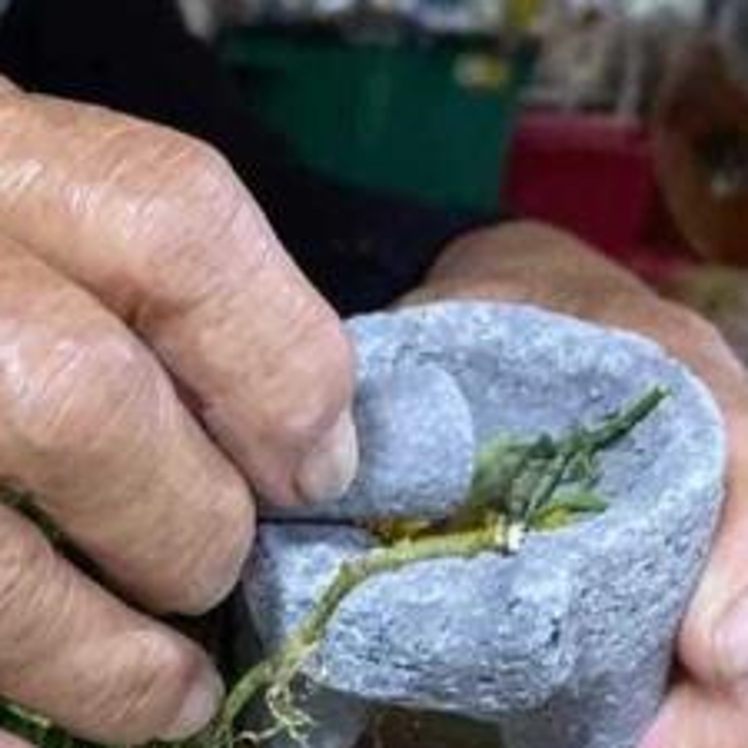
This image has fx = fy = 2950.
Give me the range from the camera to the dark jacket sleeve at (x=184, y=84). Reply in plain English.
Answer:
Along the camera's viewing axis, the dark jacket sleeve at (x=184, y=84) is 30.4 inches out.
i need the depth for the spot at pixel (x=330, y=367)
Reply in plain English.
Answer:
The scene depth at the spot at pixel (x=330, y=367) is 19.3 inches.
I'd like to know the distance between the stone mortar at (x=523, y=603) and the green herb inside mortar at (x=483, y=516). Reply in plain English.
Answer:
The distance separating the stone mortar at (x=523, y=603) and the green herb inside mortar at (x=483, y=516) is roughly 1.0 inches.
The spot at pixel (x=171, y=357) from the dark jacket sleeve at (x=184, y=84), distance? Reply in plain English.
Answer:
The spot at pixel (x=171, y=357) and the dark jacket sleeve at (x=184, y=84) are 11.5 inches apart.
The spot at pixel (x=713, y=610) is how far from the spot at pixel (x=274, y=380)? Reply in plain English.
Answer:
The segment joining the spot at pixel (x=274, y=380) and the spot at pixel (x=713, y=610) has a length of 3.8 inches.
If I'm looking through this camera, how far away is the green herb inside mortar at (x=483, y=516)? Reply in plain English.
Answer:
The estimated depth of the green herb inside mortar at (x=483, y=516) from the camera is 20.2 inches.
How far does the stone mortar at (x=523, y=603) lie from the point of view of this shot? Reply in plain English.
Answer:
The stone mortar at (x=523, y=603) sits 19.4 inches from the camera.
